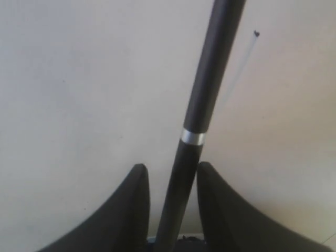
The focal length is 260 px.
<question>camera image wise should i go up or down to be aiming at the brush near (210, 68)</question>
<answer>up</answer>
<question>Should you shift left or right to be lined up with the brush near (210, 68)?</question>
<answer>right</answer>
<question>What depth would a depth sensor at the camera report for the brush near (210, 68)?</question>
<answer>121 millimetres</answer>
